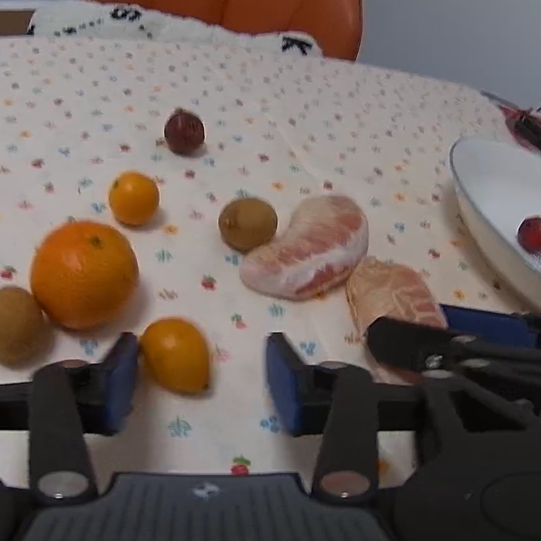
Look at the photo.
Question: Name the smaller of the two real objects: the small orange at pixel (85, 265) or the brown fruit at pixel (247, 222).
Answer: brown fruit

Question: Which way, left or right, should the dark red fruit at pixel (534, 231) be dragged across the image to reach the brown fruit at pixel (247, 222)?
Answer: left

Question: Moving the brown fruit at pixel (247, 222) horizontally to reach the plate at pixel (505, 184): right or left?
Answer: right

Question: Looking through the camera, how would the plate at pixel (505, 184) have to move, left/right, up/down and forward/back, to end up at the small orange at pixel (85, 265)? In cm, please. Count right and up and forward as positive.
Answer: [-27.3, -4.7, -15.5]

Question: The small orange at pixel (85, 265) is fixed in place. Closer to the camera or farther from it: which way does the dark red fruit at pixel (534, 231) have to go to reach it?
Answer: closer

